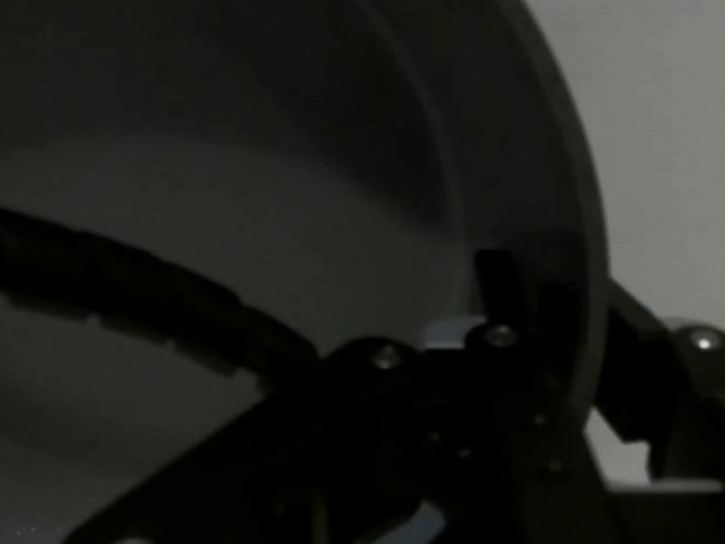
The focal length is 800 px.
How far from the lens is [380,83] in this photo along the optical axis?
173mm

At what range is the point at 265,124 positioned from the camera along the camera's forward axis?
0.182 meters

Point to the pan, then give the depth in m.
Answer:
(133, 59), 0.177 m

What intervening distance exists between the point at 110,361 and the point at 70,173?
50mm

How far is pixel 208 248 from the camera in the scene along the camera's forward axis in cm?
19.5

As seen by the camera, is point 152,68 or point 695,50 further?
point 695,50

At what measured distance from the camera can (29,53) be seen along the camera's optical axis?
17.7 centimetres

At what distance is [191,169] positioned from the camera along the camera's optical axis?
0.615ft

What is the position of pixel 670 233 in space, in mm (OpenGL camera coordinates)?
(92, 12, -234)

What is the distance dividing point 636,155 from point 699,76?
27 millimetres

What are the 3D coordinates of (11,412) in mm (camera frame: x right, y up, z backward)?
(-89, -36, -210)

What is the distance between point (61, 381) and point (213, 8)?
0.104m

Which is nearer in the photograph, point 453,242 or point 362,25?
point 362,25

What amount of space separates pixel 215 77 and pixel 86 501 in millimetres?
112

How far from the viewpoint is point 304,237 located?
19.3cm

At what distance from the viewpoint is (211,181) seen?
0.189 m

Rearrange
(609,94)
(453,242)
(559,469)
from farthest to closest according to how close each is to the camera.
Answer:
(609,94)
(453,242)
(559,469)

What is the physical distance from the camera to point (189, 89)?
179 millimetres
